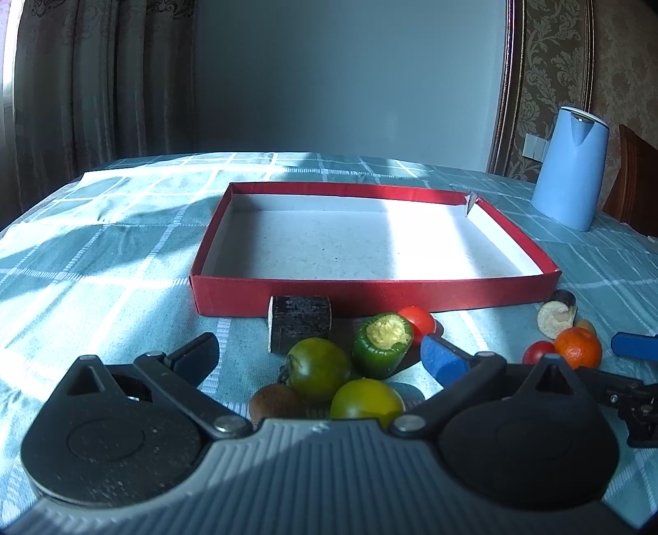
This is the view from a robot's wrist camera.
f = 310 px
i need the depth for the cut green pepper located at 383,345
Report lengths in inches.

6.3 inches

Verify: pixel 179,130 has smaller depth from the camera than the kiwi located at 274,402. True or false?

False

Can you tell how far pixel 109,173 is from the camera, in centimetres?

46.1 centimetres

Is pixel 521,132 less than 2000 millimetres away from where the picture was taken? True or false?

True

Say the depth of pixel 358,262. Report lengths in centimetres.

27.2 centimetres

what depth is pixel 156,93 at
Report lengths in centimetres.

92.4 centimetres

